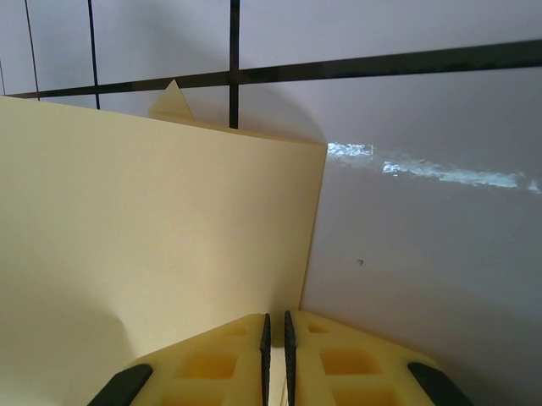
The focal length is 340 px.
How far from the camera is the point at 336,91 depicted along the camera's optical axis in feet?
0.25

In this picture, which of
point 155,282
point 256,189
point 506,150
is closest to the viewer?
point 506,150

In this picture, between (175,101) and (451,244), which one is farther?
(175,101)

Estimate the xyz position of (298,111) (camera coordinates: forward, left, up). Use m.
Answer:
(0.083, -0.007, 0.024)

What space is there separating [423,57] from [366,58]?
1.2cm

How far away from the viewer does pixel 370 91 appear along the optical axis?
70 millimetres

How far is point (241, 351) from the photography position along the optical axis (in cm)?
7.2

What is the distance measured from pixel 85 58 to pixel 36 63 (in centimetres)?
8.2

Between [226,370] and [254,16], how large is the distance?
0.285ft

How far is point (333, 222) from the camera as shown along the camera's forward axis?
0.08 meters

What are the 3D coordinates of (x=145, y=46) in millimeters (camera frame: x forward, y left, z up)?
(125, 47, 61)

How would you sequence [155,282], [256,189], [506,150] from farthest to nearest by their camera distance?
[155,282], [256,189], [506,150]

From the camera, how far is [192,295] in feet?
0.34

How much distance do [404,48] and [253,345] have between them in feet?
0.23

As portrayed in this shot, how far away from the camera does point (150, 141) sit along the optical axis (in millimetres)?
94

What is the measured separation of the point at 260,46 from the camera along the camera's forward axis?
0.287 feet

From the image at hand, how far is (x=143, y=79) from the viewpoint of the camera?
12.9cm

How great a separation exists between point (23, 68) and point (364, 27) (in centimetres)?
26.7

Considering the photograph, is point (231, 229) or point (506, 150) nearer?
point (506, 150)

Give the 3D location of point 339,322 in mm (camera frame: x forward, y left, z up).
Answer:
(84, -17, -29)

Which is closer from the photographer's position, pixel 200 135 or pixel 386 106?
pixel 386 106

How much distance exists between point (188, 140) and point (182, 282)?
0.04 meters

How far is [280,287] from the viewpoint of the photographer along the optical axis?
0.09 m
